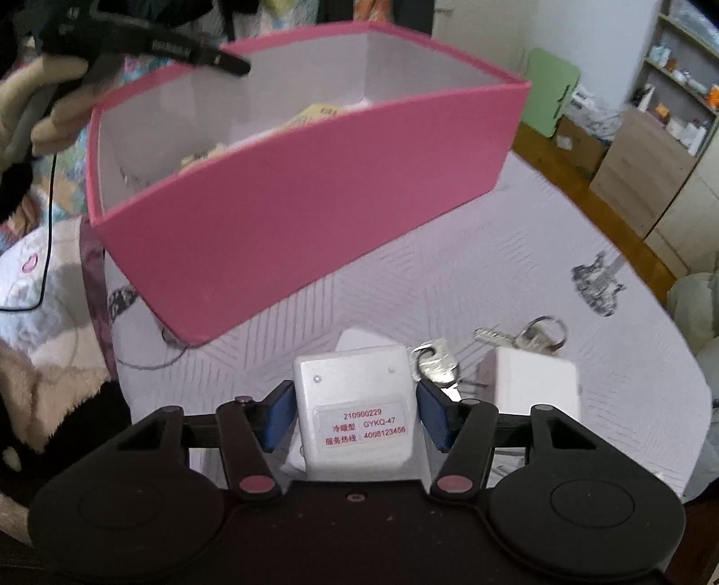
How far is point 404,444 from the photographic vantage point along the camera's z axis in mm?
121

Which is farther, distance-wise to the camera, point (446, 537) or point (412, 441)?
point (412, 441)

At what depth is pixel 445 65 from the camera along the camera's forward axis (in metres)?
0.235

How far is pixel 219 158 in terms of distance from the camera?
107 millimetres

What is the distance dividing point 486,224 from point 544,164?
6.118ft

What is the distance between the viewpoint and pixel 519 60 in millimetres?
1618

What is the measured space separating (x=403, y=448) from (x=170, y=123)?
0.319 meters

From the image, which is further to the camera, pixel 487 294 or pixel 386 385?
pixel 487 294

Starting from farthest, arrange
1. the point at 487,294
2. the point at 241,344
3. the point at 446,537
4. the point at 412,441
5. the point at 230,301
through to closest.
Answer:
1. the point at 487,294
2. the point at 241,344
3. the point at 230,301
4. the point at 412,441
5. the point at 446,537

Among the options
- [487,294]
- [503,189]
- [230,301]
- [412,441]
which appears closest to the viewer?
[412,441]

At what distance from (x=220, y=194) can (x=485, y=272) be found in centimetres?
18.8

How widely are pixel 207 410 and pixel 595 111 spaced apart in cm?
223.5

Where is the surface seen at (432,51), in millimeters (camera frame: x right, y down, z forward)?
(71, -243, 234)

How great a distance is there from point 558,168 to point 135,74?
207.7 centimetres

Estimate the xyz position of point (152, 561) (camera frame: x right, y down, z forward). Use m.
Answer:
(-0.030, 0.037, 0.033)

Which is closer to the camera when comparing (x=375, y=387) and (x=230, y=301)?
(x=375, y=387)

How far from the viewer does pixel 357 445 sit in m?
0.120

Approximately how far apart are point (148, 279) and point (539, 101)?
2.534 metres

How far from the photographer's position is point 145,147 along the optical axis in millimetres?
238

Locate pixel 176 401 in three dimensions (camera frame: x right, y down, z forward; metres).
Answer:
(-0.107, 0.052, 0.177)

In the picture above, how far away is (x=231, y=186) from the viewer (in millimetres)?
120

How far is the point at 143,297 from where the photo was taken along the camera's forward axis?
131 mm

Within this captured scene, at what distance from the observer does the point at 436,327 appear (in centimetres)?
20.9
